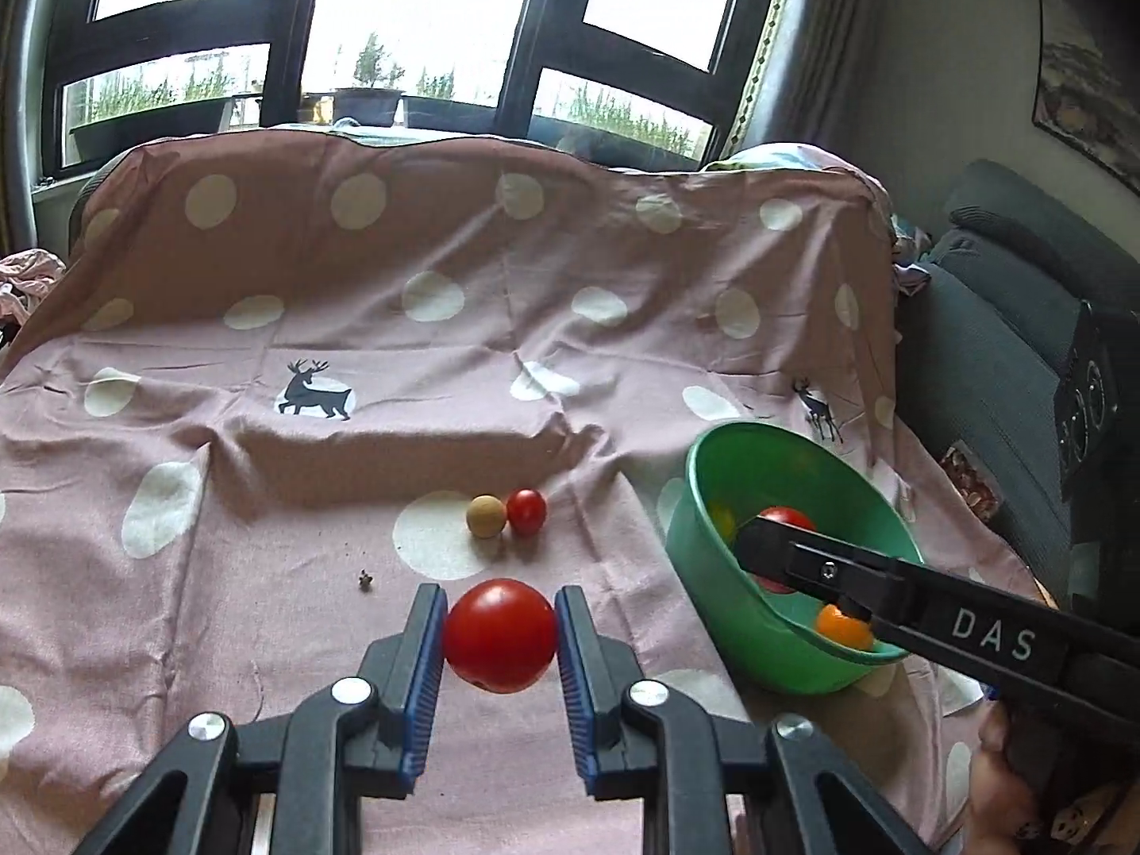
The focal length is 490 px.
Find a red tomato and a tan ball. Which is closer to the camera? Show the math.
Red tomato: at (502, 630), depth ≈ 10.3 cm
Tan ball: at (485, 515), depth ≈ 29.5 cm
Depths: 10.3 < 29.5
Answer: red tomato
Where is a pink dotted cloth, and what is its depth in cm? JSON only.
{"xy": [149, 529], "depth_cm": 22.5}
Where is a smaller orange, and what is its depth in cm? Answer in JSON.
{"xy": [846, 630], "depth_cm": 24.5}
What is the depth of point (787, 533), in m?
0.130
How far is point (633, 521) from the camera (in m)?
0.296
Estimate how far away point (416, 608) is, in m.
0.107
